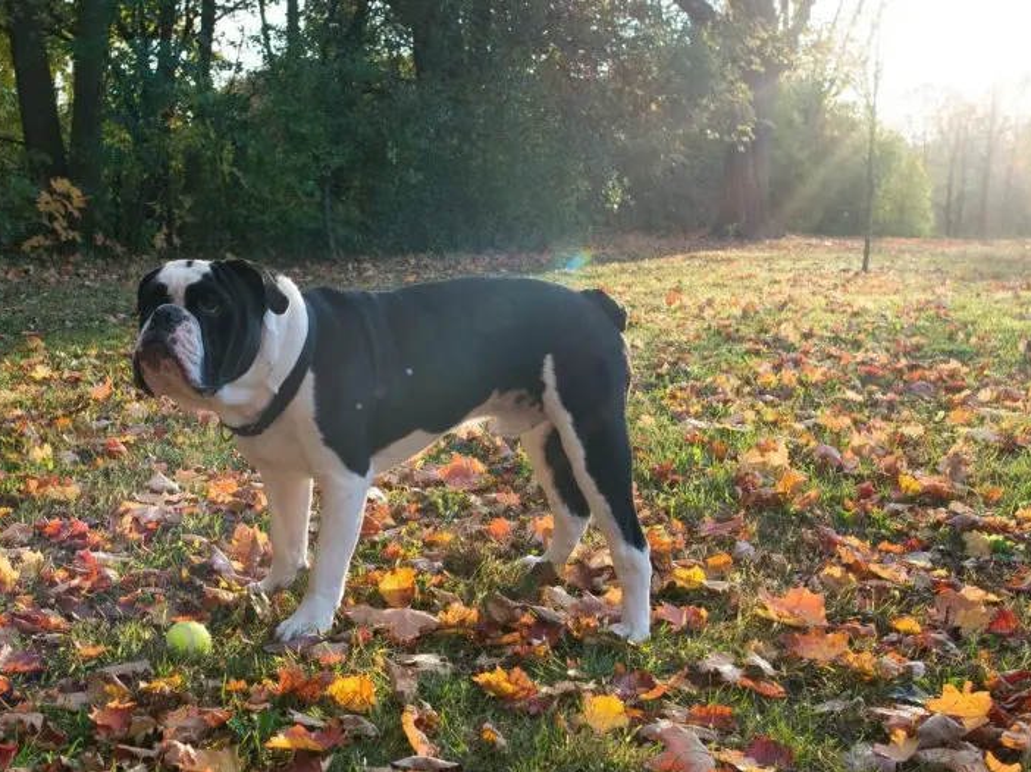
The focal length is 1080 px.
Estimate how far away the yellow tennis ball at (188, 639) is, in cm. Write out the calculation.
Opposite edges: (164, 637), (212, 637)
True size ~ 15.8 cm
Apparent size = 212 - 164 = 48 px
Distance from the camera = focal length * true size / apparent size = 1080 * 15.8 / 48 = 355.5 cm
